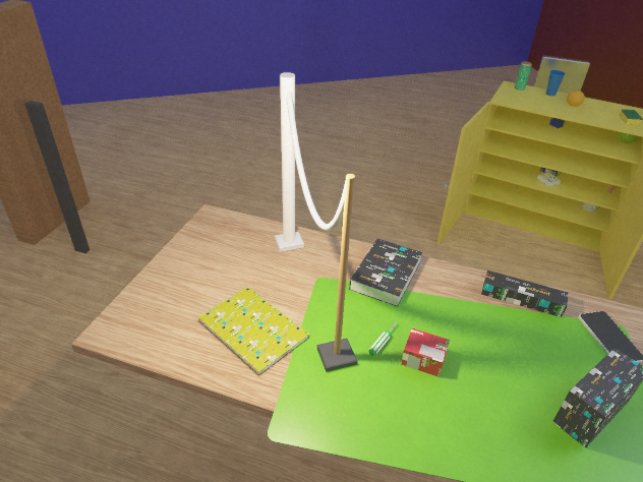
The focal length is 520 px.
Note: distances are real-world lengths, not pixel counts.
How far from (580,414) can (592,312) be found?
1.123ft

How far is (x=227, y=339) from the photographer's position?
3.452ft

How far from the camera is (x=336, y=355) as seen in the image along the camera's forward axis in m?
1.024

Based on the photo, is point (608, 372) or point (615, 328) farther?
point (615, 328)

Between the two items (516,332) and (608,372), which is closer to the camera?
(608,372)

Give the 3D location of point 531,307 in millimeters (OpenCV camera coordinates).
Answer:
(472, 150, 1160)

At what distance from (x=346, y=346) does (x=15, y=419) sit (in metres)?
1.445

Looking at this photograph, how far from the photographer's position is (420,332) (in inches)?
40.86

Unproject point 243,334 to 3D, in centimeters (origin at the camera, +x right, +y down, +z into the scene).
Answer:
(-16.1, 19.2, 106.4)

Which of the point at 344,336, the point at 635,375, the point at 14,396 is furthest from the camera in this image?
the point at 14,396

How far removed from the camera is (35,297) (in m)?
2.305

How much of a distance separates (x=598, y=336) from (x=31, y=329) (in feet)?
6.884

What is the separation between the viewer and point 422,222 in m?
2.846

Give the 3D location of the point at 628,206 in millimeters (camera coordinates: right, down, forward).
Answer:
(1430, -159, 2406)

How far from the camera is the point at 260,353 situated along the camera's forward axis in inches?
40.40

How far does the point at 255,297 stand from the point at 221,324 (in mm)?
105

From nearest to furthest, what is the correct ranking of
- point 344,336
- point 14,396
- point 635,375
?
1. point 635,375
2. point 344,336
3. point 14,396

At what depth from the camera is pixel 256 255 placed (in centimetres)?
128.3

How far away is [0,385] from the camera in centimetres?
193.9

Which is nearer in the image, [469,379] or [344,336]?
[469,379]

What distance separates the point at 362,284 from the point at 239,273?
0.296 metres

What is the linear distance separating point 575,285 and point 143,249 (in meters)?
2.119

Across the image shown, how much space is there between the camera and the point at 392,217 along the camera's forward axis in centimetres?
287.5
